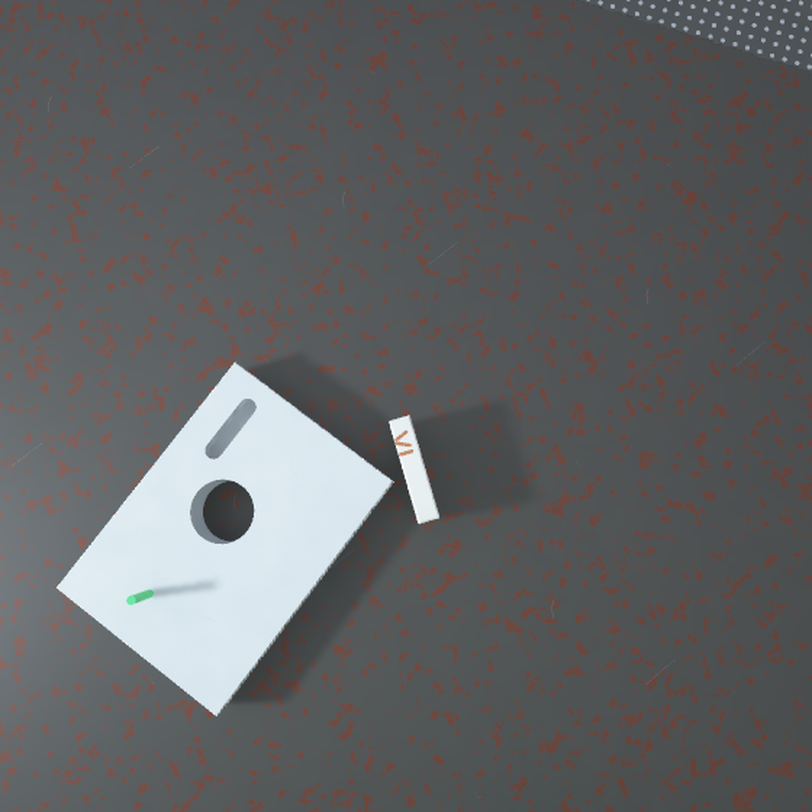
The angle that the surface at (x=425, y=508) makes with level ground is 0°.
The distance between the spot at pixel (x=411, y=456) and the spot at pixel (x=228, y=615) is 11 centimeters.
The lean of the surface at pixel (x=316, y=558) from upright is 90°.
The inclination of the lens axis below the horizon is 83°.
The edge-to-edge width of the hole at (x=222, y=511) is 3 centimeters.
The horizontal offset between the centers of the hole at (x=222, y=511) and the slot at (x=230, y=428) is 4 centimeters.
